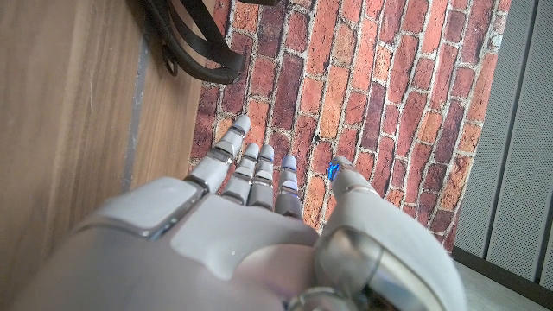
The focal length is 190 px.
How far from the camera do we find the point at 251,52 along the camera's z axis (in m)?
0.499

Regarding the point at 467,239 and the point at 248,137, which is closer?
the point at 248,137

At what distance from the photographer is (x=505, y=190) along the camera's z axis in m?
1.021

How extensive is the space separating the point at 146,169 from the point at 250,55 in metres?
0.366

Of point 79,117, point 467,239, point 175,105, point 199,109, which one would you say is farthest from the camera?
point 467,239

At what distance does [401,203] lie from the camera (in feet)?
2.086

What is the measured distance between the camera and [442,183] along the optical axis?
25.34 inches

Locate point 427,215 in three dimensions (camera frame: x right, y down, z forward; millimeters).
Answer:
(511, 171, 665)

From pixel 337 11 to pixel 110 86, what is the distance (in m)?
0.553

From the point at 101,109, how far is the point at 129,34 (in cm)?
7.8

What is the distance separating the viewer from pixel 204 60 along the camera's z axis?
327mm

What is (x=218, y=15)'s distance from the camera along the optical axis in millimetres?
475

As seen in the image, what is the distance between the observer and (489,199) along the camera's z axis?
107.6 centimetres

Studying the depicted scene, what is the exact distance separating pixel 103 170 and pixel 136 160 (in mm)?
57

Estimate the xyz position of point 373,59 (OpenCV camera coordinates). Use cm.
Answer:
(27.1, -27.5, 55.4)

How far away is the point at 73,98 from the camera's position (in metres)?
0.147

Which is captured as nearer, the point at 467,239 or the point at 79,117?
the point at 79,117
